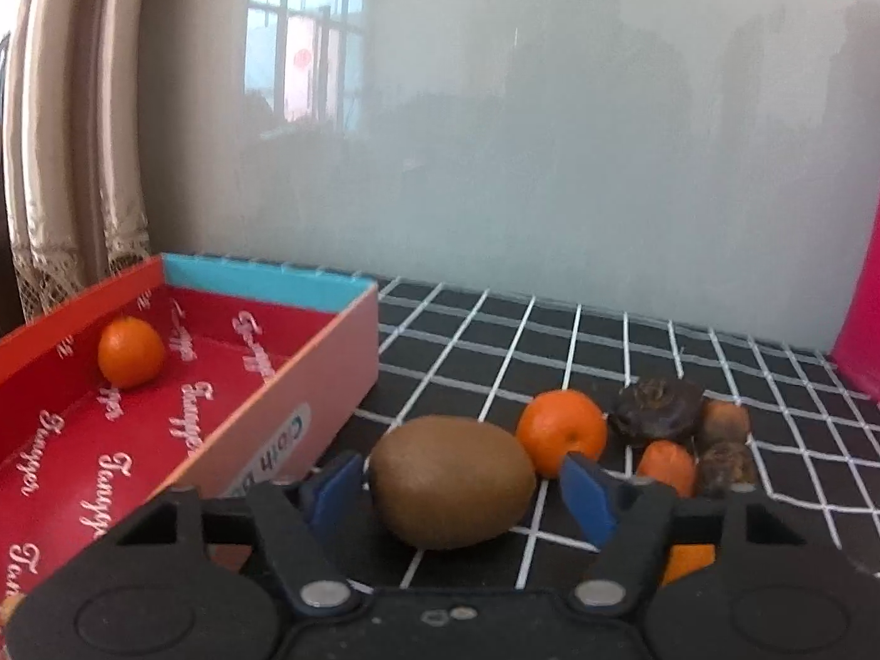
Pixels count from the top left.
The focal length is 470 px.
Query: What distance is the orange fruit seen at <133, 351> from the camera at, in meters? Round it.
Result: That's 0.21 m.
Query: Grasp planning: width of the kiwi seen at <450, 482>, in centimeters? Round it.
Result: I'd estimate 6 cm.
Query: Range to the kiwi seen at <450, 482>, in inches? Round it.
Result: That's 6 in.
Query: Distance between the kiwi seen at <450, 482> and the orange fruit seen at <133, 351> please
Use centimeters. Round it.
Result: That's roughly 19 cm.
